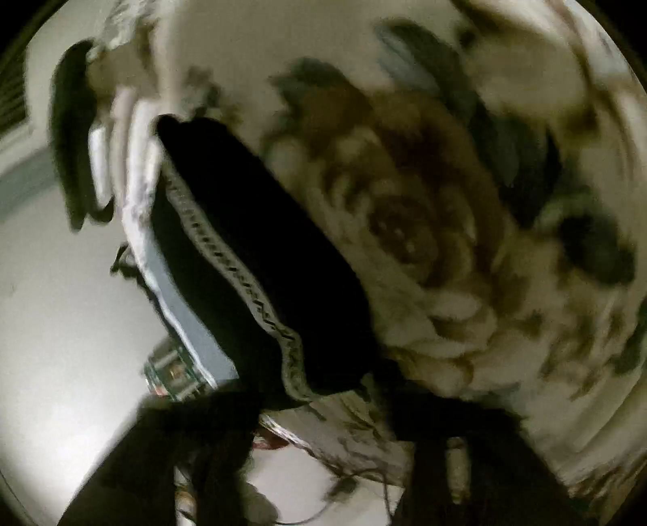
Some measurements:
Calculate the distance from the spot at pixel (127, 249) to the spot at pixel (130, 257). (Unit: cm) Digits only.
5.5
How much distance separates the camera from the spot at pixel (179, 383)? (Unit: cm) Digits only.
139.8
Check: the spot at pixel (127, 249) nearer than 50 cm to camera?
No.
